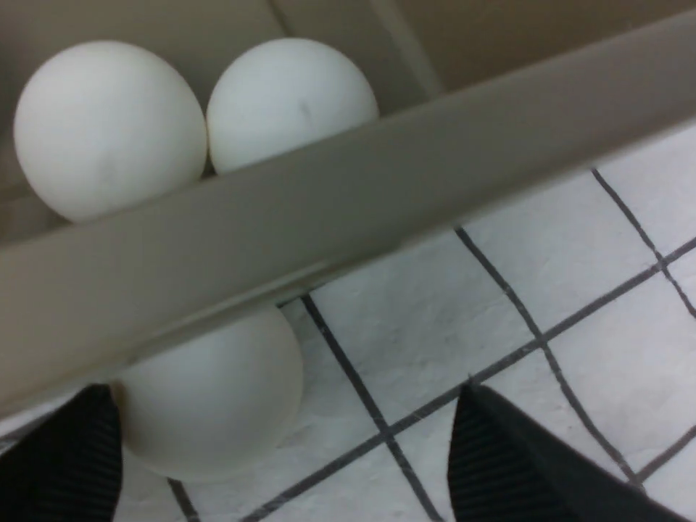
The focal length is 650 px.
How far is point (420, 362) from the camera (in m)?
0.16
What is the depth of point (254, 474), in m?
0.15
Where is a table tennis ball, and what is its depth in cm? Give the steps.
Position in the image: (109, 118)
Edges: (18, 155), (192, 93)
Apparent size = sqrt((192 - 18)^2 + (155 - 93)^2) = 185 px
Real size: about 3.7 cm
Distance from the camera = focal length * real size / apparent size = 650 * 3.7 / 185 = 13.0 cm
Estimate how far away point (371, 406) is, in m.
0.16
